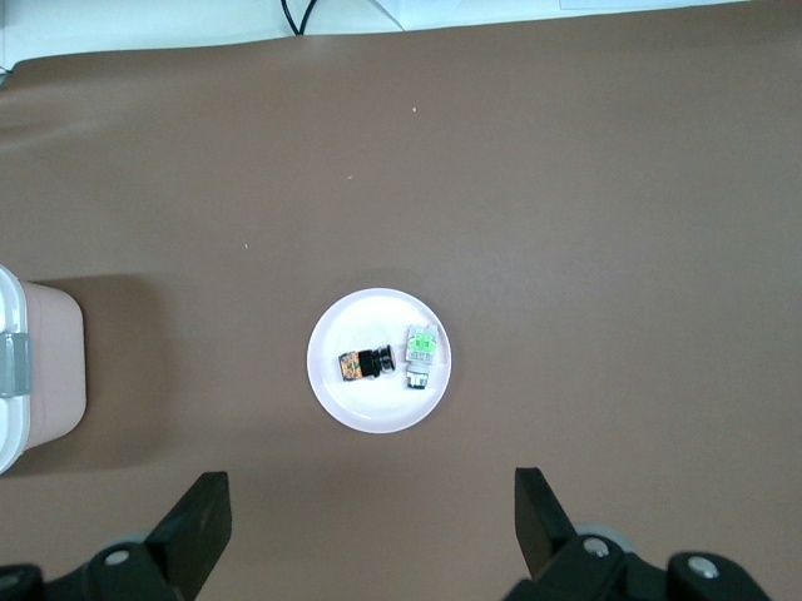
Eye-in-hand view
Hey, is the switch at column 367, row 363 within 0.8 m of your fingertips right now? Yes.
